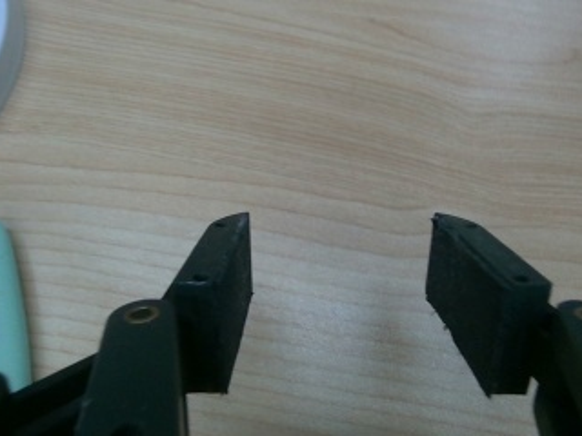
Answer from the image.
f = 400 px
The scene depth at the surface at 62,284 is 136 mm.
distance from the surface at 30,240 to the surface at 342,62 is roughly 143 mm
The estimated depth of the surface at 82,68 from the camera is 176 mm.
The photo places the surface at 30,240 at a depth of 143 mm.
